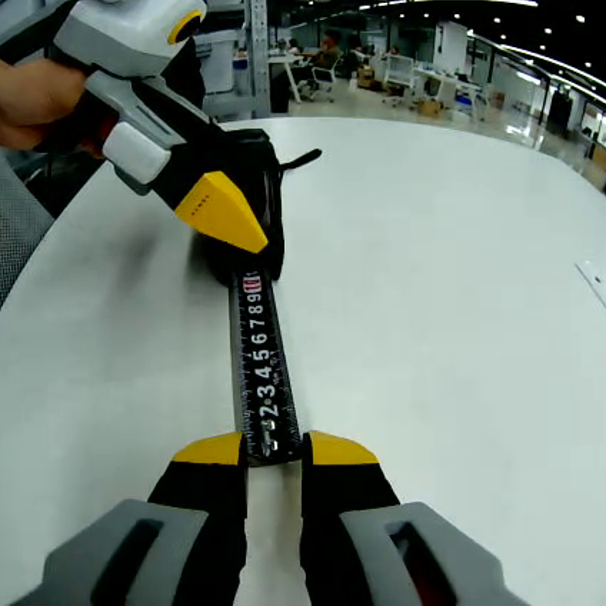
Looking at this photo, what's the depth of the tape measure seen at (267, 423)?
(A) 11.3 cm
(B) 18.6 cm
(C) 30.5 cm
(D) 50.2 cm
A

Would the tape measure seen at (267, 423) go between two walls 1 cm apart?
(A) No
(B) Yes
A

